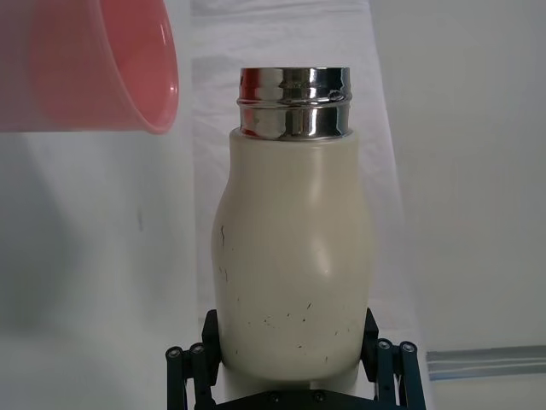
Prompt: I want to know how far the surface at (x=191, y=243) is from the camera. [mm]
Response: 438 mm

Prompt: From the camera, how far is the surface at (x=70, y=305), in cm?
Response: 19.0 cm

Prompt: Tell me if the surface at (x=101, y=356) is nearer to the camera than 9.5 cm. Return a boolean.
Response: False

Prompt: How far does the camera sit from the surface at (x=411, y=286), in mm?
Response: 487 mm

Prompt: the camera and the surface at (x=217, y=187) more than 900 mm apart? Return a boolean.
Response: False

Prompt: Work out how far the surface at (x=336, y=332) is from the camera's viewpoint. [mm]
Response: 131 mm

